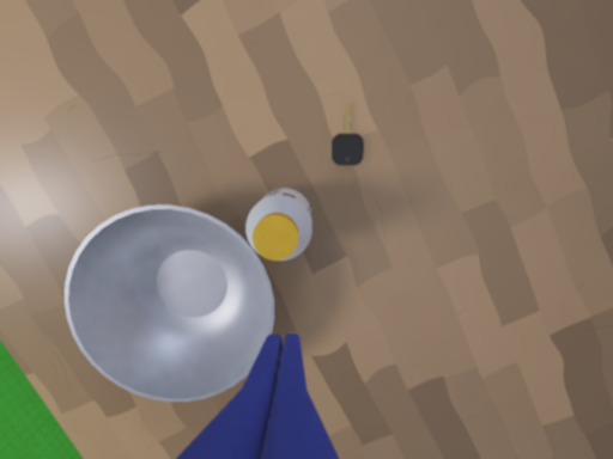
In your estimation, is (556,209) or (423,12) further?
(556,209)

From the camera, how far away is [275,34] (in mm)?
304

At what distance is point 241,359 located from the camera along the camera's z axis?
0.315 meters

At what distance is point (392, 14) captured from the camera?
11.85 inches

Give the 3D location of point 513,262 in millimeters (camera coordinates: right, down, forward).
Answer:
(193, 31, 342)

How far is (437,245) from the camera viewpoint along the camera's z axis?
1.112 ft

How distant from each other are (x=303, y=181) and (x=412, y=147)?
0.329 ft

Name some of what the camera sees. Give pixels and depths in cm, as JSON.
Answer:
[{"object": "bowl", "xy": [169, 303], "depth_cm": 34.7}, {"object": "key", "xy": [347, 145], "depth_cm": 31.8}, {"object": "bottle", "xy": [279, 226], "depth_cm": 23.5}]

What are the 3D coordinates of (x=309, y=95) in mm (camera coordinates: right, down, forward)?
(3, -116, 314)

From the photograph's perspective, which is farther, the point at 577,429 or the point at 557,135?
the point at 577,429

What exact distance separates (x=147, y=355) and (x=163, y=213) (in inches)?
5.29

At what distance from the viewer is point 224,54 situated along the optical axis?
12.11 inches

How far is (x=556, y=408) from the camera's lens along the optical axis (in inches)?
14.62

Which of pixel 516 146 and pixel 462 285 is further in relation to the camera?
pixel 462 285

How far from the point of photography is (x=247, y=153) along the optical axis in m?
0.323

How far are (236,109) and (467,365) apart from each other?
32.8 cm

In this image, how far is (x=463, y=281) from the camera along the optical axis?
346mm

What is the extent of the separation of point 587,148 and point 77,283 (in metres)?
0.446
